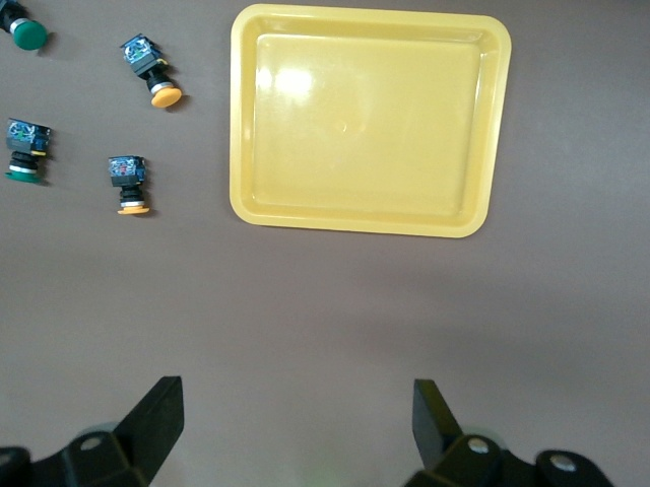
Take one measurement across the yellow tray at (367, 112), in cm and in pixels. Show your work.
True span: about 33.1 cm
Edges: (232, 112), (498, 128)
Span in the image = sqrt((498 - 232)^2 + (128 - 112)^2) = 266 px
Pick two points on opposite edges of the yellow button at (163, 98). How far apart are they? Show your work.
True span: about 4.0 cm
Edges: (152, 104), (180, 90)
Span in the image = sqrt((180 - 152)^2 + (104 - 90)^2) = 31 px
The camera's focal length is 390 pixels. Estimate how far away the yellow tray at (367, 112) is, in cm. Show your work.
Depth = focal length * true span / span in the image = 390 * 33.1 / 266 = 48.5 cm
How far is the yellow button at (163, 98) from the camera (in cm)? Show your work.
Depth = focal length * true span / span in the image = 390 * 4.0 / 31 = 50.3 cm
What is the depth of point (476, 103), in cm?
49.9
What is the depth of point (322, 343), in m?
0.574
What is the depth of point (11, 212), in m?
0.550
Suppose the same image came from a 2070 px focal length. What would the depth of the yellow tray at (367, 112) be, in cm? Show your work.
Depth = focal length * true span / span in the image = 2070 * 33.1 / 266 = 257.6 cm
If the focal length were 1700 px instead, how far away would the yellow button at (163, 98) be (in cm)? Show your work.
Depth = focal length * true span / span in the image = 1700 * 4.0 / 31 = 219.4 cm
